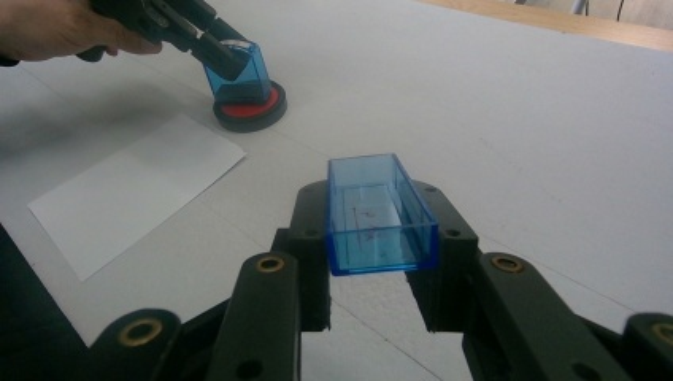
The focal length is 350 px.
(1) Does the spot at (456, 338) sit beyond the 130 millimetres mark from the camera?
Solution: yep
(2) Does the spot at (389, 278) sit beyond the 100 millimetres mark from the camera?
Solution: yep
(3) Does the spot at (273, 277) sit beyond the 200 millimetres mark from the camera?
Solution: nope
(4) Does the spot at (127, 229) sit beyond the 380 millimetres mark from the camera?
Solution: nope
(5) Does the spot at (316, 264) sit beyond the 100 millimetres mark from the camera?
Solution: nope
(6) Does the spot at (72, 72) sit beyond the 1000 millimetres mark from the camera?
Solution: nope
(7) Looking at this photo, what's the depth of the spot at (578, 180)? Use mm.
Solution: 244 millimetres
